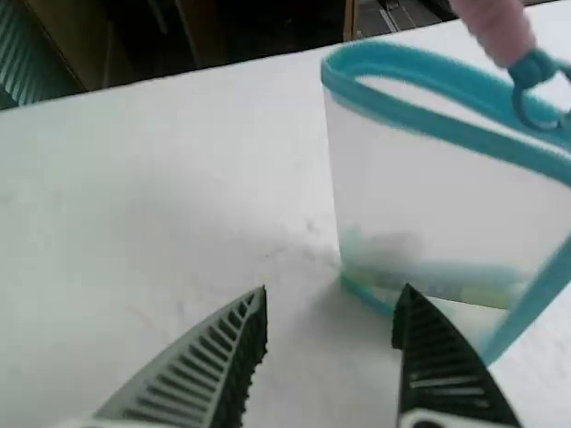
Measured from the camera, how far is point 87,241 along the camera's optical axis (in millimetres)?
359

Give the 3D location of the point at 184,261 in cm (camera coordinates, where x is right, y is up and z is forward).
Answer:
(-8.1, -3.9, 33.5)

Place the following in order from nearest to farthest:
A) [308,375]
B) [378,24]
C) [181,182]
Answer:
[308,375]
[181,182]
[378,24]

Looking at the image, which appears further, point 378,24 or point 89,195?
point 378,24

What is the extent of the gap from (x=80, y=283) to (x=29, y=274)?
52 millimetres

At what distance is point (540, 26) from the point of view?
0.425 meters

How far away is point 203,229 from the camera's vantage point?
0.347 metres

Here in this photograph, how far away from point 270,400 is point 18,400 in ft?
0.600

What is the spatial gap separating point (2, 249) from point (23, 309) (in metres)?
0.071

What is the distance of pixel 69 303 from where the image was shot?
0.331m

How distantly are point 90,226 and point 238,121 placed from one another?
0.540 ft

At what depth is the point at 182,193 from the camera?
14.55 inches

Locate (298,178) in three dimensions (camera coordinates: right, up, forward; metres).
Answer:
(0.011, 0.031, 0.355)

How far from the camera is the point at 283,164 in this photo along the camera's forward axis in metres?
0.365

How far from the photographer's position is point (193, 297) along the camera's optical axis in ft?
1.030

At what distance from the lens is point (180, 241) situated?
346mm

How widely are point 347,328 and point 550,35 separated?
0.367m

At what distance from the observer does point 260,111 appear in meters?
0.403

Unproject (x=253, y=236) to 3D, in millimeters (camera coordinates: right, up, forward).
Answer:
(-25, -18, 333)

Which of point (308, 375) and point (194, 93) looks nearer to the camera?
point (308, 375)

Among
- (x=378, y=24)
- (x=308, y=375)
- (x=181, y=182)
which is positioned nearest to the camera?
(x=308, y=375)

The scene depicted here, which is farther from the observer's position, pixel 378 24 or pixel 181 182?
pixel 378 24

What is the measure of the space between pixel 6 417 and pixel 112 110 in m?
0.297
